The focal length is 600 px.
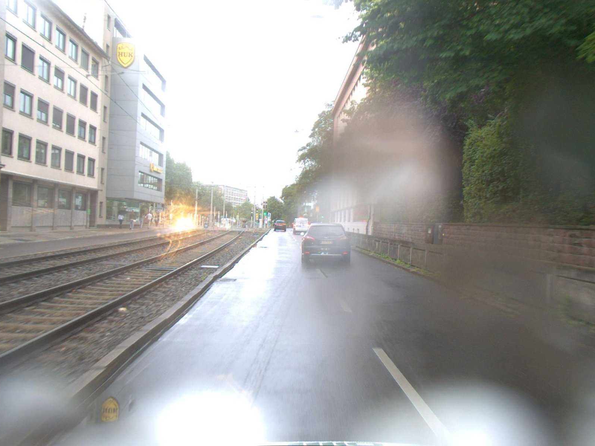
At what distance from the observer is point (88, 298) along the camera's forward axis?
449 inches

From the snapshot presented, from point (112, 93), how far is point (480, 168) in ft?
167

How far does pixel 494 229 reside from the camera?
18.2 m

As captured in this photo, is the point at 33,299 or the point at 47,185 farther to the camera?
the point at 47,185

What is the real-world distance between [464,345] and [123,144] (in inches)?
2363

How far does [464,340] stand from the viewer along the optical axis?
7958mm

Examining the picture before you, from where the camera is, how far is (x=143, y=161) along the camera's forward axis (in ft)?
220

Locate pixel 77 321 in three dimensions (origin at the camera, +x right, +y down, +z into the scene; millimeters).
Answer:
(-2939, 1259, 8080)

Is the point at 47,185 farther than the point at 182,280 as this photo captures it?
Yes

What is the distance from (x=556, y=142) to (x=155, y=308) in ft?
38.7

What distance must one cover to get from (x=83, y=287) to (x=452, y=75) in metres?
9.58

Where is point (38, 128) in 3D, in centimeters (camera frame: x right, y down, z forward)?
(-1932, -674, 4501)

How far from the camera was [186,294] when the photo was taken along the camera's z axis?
37.2ft

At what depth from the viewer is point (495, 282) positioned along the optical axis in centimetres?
1244

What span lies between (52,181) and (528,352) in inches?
1829

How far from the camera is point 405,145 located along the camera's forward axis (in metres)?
29.7

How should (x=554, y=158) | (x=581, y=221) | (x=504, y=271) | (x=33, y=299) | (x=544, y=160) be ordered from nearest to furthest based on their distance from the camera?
(x=33, y=299), (x=504, y=271), (x=581, y=221), (x=544, y=160), (x=554, y=158)

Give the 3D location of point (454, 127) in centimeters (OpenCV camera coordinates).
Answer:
(708, -411, 2695)

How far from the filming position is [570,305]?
29.9 ft

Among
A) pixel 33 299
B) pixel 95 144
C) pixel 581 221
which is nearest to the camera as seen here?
pixel 33 299

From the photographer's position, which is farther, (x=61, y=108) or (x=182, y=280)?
(x=61, y=108)

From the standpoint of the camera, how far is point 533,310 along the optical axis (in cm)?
982

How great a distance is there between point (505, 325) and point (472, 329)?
30.6 inches
